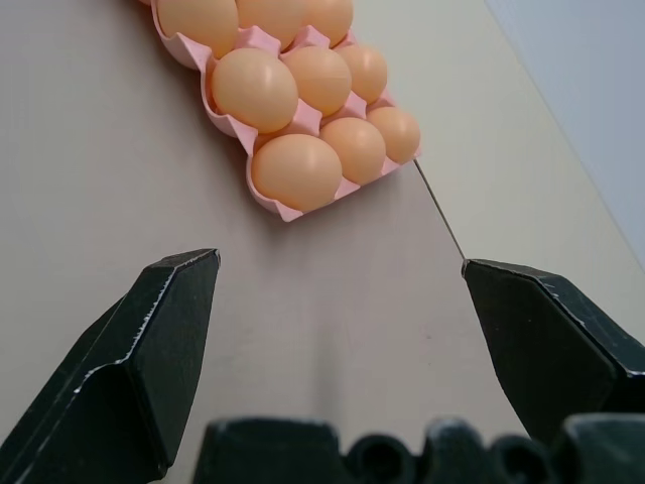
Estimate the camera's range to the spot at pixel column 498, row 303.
Around 8.7 centimeters.
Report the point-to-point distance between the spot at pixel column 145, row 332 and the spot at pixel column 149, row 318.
The distance is about 0.3 centimeters.
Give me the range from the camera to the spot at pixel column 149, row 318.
Approximately 6.3 centimeters.
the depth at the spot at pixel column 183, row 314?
Around 7.7 centimeters.
